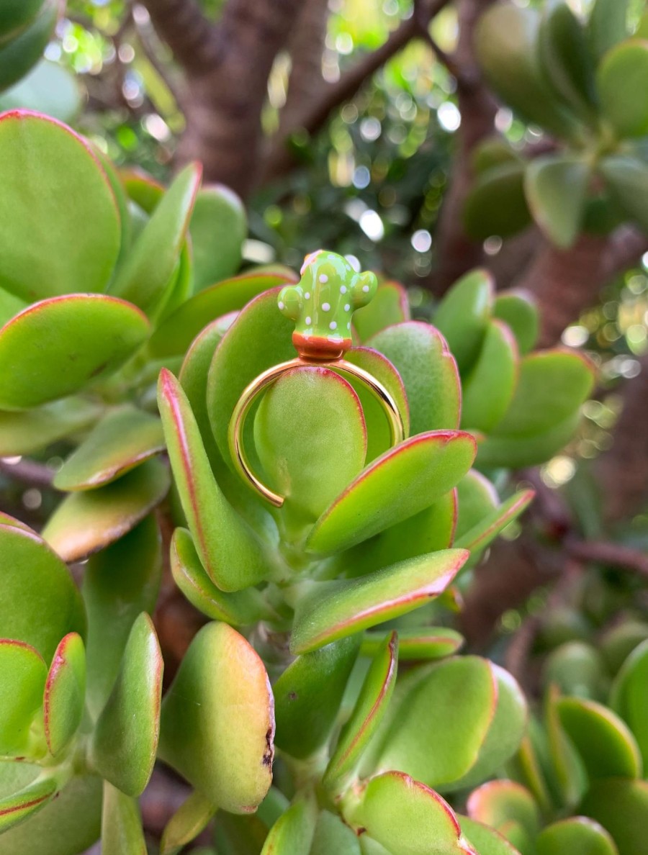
Q1. Tell me how wide the gold ring band at (275,376) is. Use millimetres. Digits only.
A1. 18

Q2. Determine the length of the thick fleshy leaf at (206,498). Use millimetres. Digits only.
A2. 24

Q3. depth from camera for the thick fleshy leaf at (206,498)
Use millimetres. Digits only.
A3. 110

